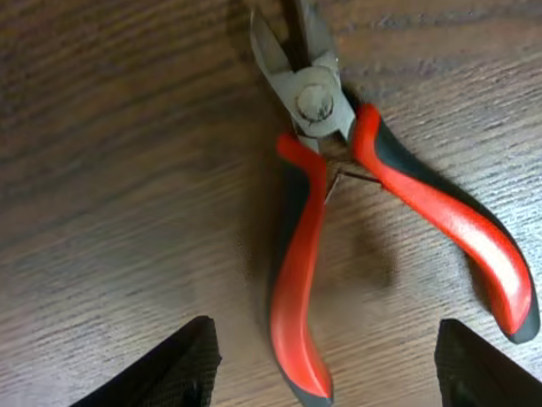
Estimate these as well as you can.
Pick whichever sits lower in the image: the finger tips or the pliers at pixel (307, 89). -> The finger tips.
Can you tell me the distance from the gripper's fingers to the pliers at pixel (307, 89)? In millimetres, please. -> 60mm.
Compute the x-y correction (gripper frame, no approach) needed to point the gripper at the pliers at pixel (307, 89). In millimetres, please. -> 3mm to the left, 59mm up.
